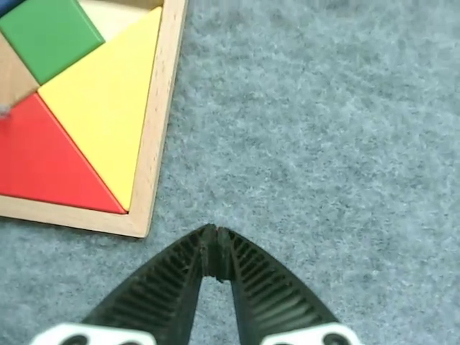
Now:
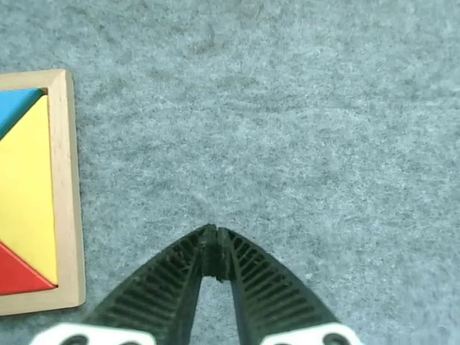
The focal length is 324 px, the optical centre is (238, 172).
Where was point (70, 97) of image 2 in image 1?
[183, 17]
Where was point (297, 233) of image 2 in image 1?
[370, 228]
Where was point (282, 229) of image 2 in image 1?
[357, 220]
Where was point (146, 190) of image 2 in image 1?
[234, 141]
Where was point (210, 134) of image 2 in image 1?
[316, 102]
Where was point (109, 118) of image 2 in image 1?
[216, 54]
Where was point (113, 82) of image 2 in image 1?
[231, 15]
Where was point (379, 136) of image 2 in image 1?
out of view
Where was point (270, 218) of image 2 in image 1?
[349, 206]
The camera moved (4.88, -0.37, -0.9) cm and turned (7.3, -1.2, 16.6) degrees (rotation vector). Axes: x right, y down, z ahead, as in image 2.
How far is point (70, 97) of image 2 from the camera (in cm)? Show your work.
In image 1: (183, 17)
Lens distortion: small
Without the rotation = (183, 17) rotated by (-7.3, 1.2, -16.6) degrees = (158, 85)
Parallax in x = 158 - 70 = 88 px
Pixels from centre = 158 - 238 = -80 px
Depth = (focal length * move right - pixels from centre * move ahead) / parallax = (324 * 4.88 - (-80) * (-0.9)) / 88 = (1581.12 - 72) / 88 = 1509.12 / 88 = 17.1 cm
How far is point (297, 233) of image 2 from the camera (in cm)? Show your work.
In image 1: (370, 228)
Lens distortion: small
Without the rotation = (370, 228) rotated by (-7.3, 1.2, -16.6) degrees = (398, 229)
Parallax in x = 398 - 297 = 101 px
Pixels from centre = 398 - 238 = 160 px
Depth = (focal length * move right - pixels from centre * move ahead) / parallax = (324 * 4.88 - 160 * (-0.9)) / 101 = (1581.12 - (-144)) / 101 = 1725.12 / 101 = 17.1 cm
